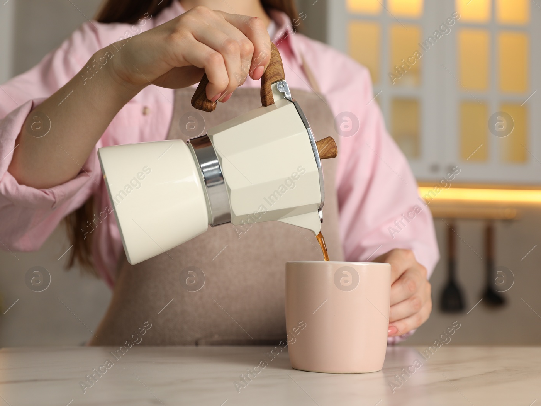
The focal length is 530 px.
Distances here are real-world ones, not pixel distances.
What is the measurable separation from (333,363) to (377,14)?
1.58 m

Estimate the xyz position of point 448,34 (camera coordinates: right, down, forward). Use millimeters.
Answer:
(616, -583, 1853)

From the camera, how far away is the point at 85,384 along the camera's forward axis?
424mm

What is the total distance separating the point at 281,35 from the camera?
1.02 metres

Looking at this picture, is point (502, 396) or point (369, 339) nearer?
point (502, 396)

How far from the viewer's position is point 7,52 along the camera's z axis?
1617 mm

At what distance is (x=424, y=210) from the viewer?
96 centimetres

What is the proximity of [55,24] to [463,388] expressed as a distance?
2101 millimetres

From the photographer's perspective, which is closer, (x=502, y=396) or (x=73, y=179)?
(x=502, y=396)

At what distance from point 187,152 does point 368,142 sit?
600 mm

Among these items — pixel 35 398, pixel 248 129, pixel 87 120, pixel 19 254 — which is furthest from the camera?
pixel 19 254

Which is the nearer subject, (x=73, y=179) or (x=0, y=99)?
(x=73, y=179)

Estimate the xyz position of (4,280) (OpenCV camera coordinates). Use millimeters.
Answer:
(-997, 290, 2003)

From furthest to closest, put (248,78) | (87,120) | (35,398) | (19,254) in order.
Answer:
(19,254) > (248,78) > (87,120) > (35,398)

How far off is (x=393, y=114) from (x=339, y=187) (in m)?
0.93

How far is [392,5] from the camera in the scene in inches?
72.8

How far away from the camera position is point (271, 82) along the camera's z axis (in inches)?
19.6

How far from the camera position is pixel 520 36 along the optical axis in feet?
6.21

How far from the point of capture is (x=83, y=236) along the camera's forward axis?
907 mm

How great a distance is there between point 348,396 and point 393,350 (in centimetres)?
33

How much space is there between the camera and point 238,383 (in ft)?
1.44

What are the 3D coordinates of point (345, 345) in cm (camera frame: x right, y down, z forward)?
(7, 13, 50)

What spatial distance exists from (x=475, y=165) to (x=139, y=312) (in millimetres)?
1417
